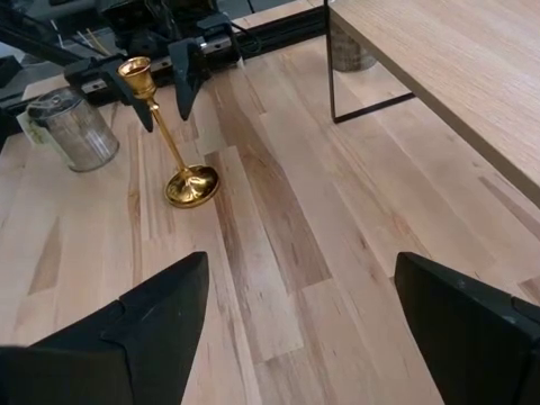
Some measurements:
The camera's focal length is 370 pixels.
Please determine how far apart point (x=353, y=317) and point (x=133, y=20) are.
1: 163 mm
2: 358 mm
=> 2
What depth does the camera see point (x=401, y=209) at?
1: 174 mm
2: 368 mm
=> 2
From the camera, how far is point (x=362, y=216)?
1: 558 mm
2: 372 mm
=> 2
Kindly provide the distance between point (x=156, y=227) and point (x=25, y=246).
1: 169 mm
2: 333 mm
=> 1
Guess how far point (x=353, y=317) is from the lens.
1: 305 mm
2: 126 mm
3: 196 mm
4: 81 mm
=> 1
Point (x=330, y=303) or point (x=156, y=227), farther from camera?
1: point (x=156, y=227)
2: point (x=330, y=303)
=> 1
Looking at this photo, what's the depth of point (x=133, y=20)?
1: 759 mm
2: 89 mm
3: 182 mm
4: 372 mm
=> 4
